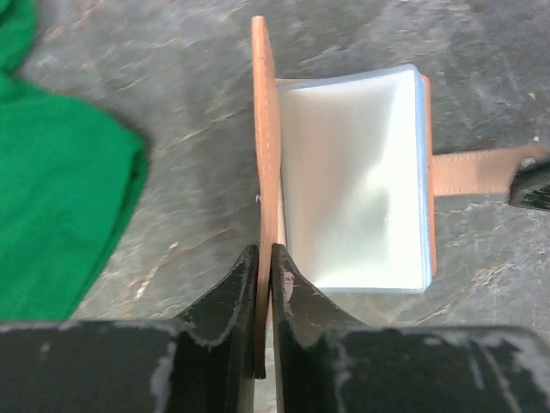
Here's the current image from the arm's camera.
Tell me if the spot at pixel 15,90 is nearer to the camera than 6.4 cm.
No
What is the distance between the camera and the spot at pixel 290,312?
It's 8.2 cm away.
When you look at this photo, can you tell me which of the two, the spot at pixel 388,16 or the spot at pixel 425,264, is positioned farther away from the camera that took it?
Farther: the spot at pixel 388,16
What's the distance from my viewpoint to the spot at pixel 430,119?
The spot at pixel 430,119 sits about 19.7 cm away.
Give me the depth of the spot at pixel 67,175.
Somewhere near 15.8 cm.
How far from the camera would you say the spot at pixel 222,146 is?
It's about 17.7 cm away.
